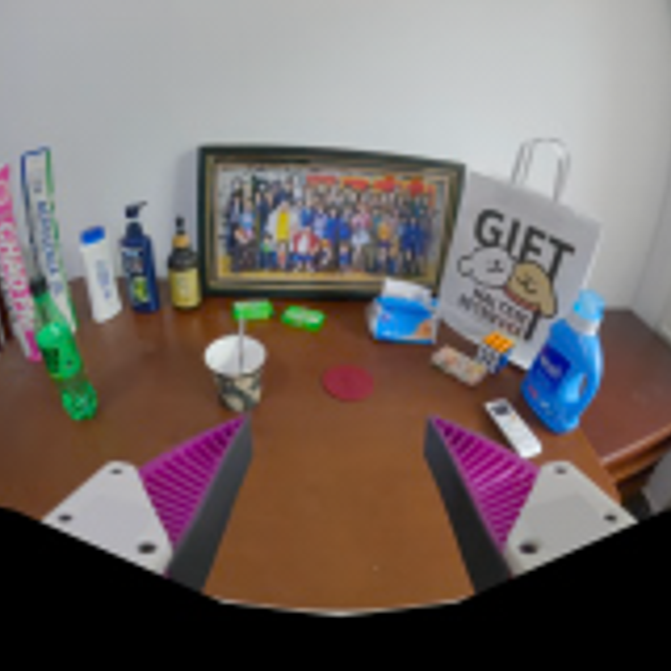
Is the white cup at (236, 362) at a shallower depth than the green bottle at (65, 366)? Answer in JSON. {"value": false}
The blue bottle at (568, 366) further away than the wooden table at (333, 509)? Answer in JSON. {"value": true}
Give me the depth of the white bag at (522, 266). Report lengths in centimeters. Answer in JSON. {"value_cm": 64.2}
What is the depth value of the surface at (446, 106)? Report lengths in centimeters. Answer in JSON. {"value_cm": 72.9}
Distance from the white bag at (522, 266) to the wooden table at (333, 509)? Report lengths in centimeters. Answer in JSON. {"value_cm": 54.9}
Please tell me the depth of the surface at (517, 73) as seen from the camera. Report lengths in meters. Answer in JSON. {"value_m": 0.677}
